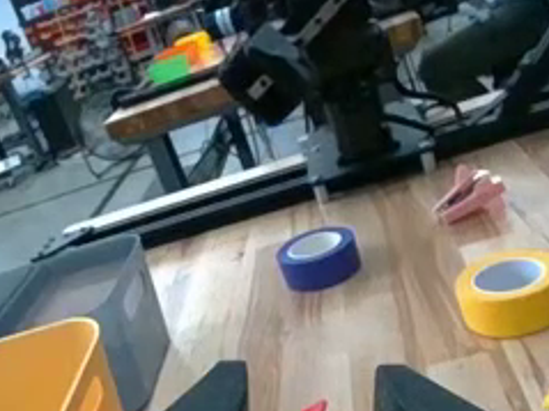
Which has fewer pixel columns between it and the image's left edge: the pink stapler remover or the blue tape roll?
the blue tape roll

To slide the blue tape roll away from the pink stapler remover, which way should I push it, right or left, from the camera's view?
left

